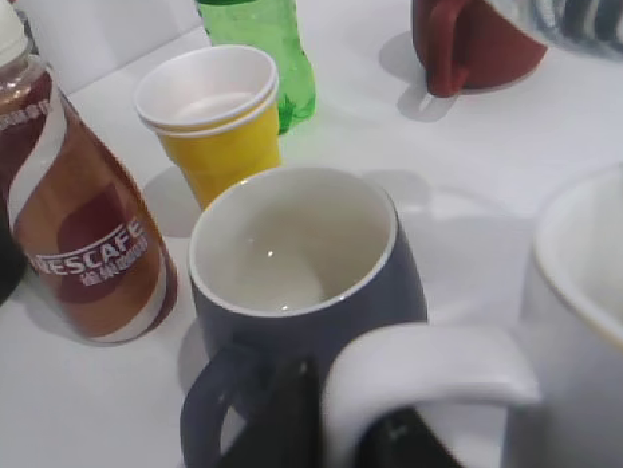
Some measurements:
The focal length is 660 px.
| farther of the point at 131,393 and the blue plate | not in the image |
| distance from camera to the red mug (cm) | 39.4 |
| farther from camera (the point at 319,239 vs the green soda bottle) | green soda bottle |
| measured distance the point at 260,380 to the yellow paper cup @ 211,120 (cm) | 13.6 |
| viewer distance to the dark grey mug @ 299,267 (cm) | 28.7 |
